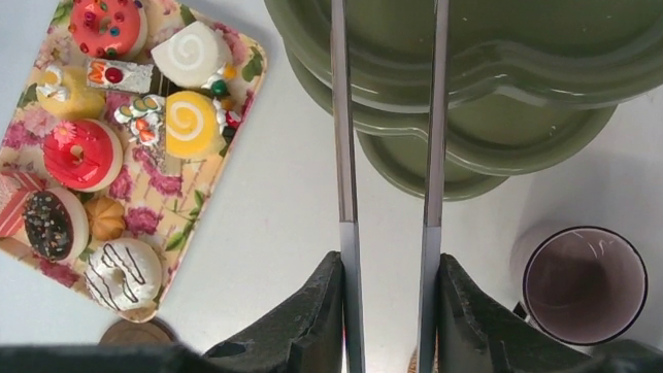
If this photo were rotated 360 degrees, which side would the dark coaster located at (126, 333) be on, left or right?
Answer:
Left.
Would cropping away the left half of the photo leave the dark coaster located at (126, 333) in it?
Answer:
No.
If the mauve mug were moved to the opposite side of the gripper, would it then be to the right of the gripper from the camera's view?
Answer:
No.
To set a cup down as far from the mauve mug as possible, which side of the image should it go on, right or left?
Answer:
Left.
